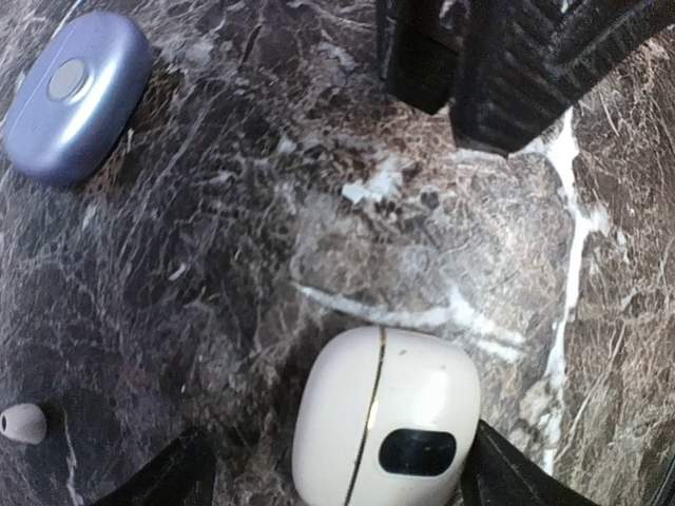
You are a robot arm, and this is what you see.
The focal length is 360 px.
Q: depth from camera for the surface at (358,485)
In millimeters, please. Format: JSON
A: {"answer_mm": 75}
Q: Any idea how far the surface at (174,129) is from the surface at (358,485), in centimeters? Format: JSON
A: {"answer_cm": 11.7}
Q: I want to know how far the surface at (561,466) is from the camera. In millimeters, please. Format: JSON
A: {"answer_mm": 93}
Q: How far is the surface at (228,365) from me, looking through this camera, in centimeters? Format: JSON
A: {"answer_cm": 9.8}
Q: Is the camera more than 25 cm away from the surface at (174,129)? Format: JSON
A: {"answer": false}
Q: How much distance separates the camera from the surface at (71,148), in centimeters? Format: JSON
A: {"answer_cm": 8.6}
